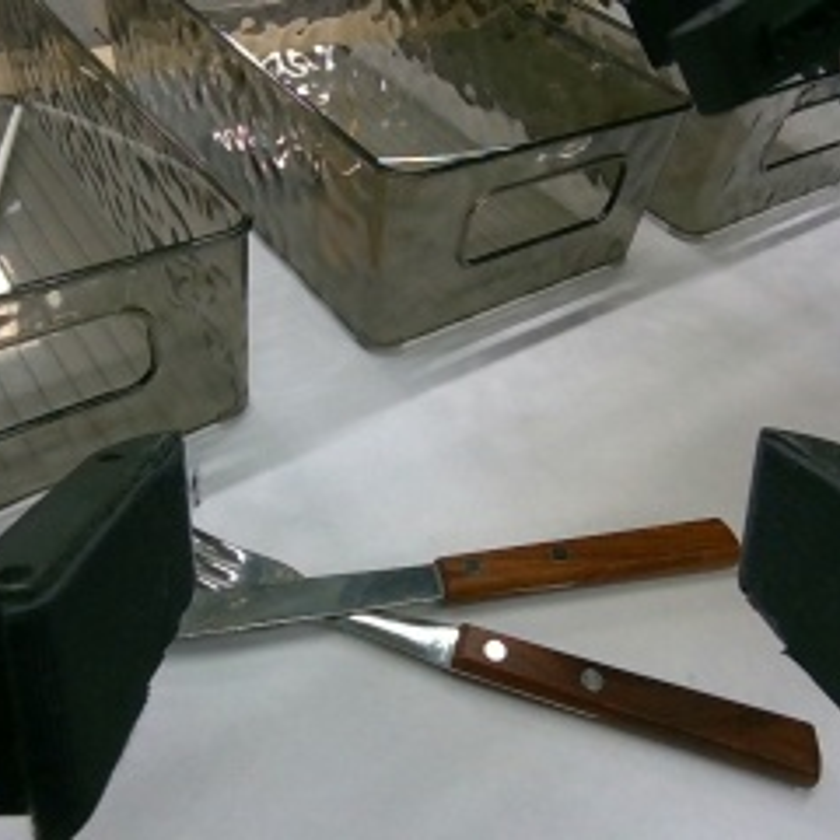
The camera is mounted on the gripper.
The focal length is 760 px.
distance from camera to the knife at (691,547) = 23 cm
the riveted brown wooden handle at (733,729) len = 10 cm
